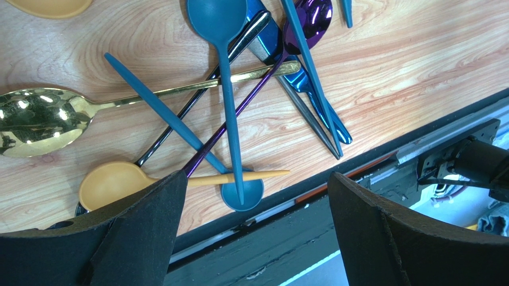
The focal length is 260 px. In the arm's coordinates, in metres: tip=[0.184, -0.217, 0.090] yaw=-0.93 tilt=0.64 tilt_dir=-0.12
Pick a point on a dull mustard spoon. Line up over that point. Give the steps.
Dull mustard spoon: at (113, 184)
Going straight down, the gripper lands at: (217, 136)
Gap right in the image ≈ -0.079 m
Gap up in the image ≈ -0.024 m
Image right, in the arm's axes = (cos(yaw), sin(yaw)) = (cos(-0.93), sin(-0.93)) = (0.598, -0.802)
Image up, in the arm's axes = (-sin(yaw), cos(yaw)) = (0.802, 0.598)
Move = gap right * image right + gap up * image up = -0.079 * (0.598, -0.802) + (-0.024) * (0.802, 0.598) = (-0.066, 0.049) m
New position = tip + move = (0.184, -0.217) + (-0.066, 0.049) = (0.118, -0.168) m
Distance to move = sqrt((-0.066)^2 + 0.049^2) = 0.082 m
Lined up already (within 0.02 m)? 0.082 >= 0.02, so no
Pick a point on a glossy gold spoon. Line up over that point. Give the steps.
Glossy gold spoon: at (35, 122)
Going straight down, the gripper lands at: (217, 136)
Gap right in the image ≈ -0.106 m
Gap up in the image ≈ 0.032 m
Image right, in the arm's axes = (cos(yaw), sin(yaw)) = (cos(-0.93), sin(-0.93)) = (0.598, -0.802)
Image up, in the arm's axes = (-sin(yaw), cos(yaw)) = (0.802, 0.598)
Move = gap right * image right + gap up * image up = -0.106 * (0.598, -0.802) + 0.032 * (0.802, 0.598) = (-0.038, 0.104) m
New position = tip + move = (0.184, -0.217) + (-0.038, 0.104) = (0.146, -0.113) m
Distance to move = sqrt((-0.038)^2 + 0.104^2) = 0.111 m
Lined up already (within 0.02 m)? 0.111 >= 0.02, so no
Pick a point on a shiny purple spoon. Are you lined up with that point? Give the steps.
Shiny purple spoon: at (307, 18)
Going straight down, the gripper lands at: (217, 136)
Gap right in the image ≈ 0.077 m
Gap up in the image ≈ 0.087 m
Image right, in the arm's axes = (cos(yaw), sin(yaw)) = (cos(-0.93), sin(-0.93)) = (0.598, -0.802)
Image up, in the arm's axes = (-sin(yaw), cos(yaw)) = (0.802, 0.598)
Move = gap right * image right + gap up * image up = 0.077 * (0.598, -0.802) + 0.087 * (0.802, 0.598) = (0.116, -0.010) m
New position = tip + move = (0.184, -0.217) + (0.116, -0.010) = (0.300, -0.227) m
Distance to move = sqrt(0.116^2 + (-0.010)^2) = 0.116 m
Lined up (within 0.02 m)? 0.116 >= 0.02, so no
